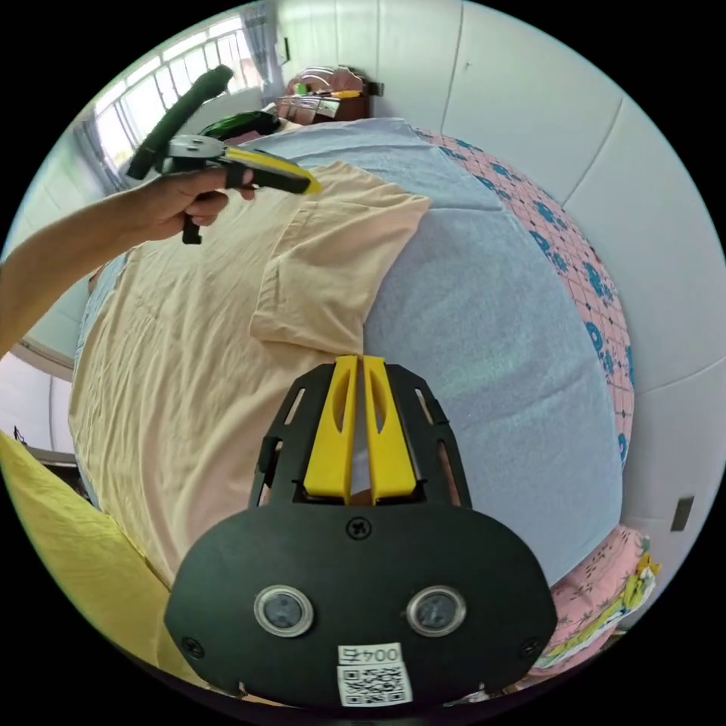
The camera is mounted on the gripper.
Depth reading at the point at (463, 199) (mm)?

271 mm.

From where this photo was taken, how far away is the point at (548, 413) (mm)?

About 179 mm.

Looking at this photo, what's the depth of the point at (272, 395) (mm)?

Roughly 177 mm.

What's the z-distance of the point at (529, 430) from the camera (mm)?

Somewhere near 175 mm.

What is the distance between the camera and the point at (439, 395) (mm)?

186 mm from the camera.

